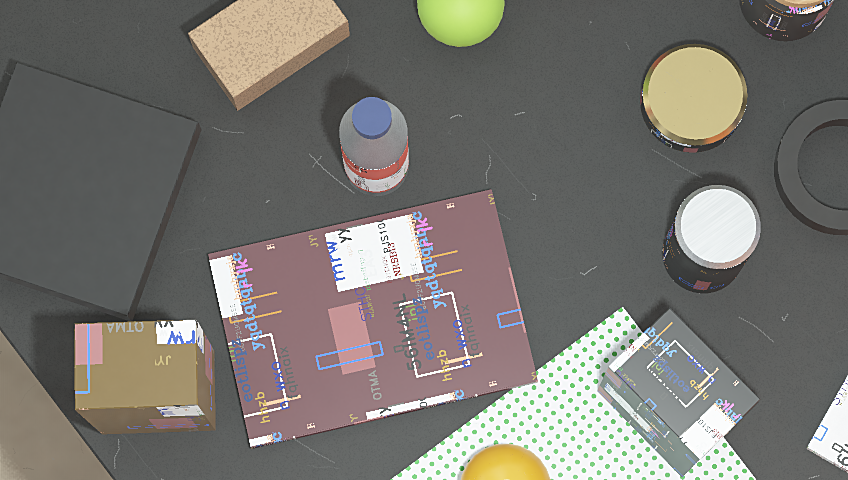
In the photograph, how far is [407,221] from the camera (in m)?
2.107

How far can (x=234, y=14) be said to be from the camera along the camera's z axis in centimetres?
210.3

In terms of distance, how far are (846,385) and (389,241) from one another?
38.6 cm

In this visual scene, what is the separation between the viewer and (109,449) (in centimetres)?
208.4

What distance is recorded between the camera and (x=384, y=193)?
2.115 m

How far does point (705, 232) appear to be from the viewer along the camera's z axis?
1.991 m

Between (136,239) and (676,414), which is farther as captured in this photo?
(136,239)

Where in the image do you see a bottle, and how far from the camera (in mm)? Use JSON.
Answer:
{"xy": [374, 146], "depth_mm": 1984}

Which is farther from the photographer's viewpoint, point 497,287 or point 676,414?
point 497,287

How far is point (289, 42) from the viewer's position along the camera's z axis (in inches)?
82.61

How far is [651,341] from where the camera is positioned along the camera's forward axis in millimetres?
1953

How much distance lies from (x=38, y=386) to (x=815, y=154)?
3.142 ft

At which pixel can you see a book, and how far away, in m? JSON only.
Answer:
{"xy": [372, 319], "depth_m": 2.092}

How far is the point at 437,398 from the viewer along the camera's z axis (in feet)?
6.823

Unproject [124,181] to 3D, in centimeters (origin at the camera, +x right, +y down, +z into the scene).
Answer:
(-24.2, -4.7, 209.5)

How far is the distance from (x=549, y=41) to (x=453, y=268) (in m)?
0.209

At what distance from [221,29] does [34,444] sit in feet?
2.467

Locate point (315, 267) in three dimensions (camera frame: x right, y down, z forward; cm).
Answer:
(-8.8, 2.2, 210.0)
